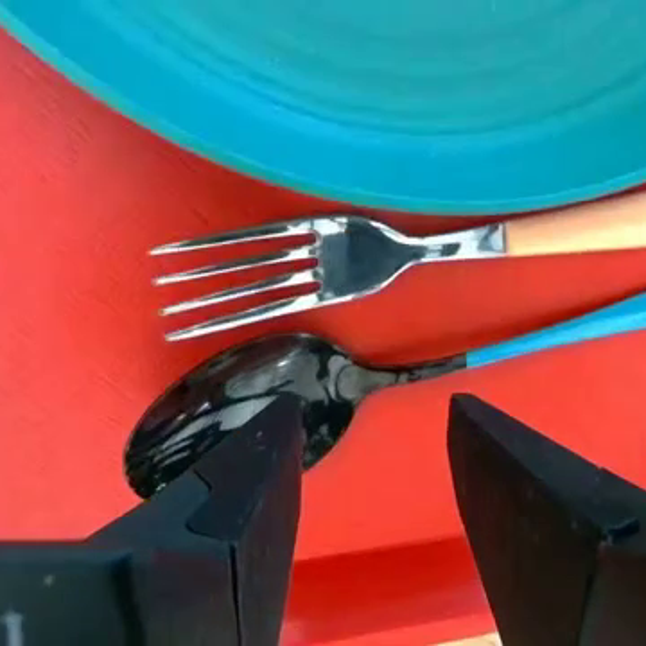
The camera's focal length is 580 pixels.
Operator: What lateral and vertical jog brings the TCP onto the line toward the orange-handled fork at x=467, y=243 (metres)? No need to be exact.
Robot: right: 0.03, up: 0.02
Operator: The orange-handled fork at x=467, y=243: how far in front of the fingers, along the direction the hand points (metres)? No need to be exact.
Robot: 0.06
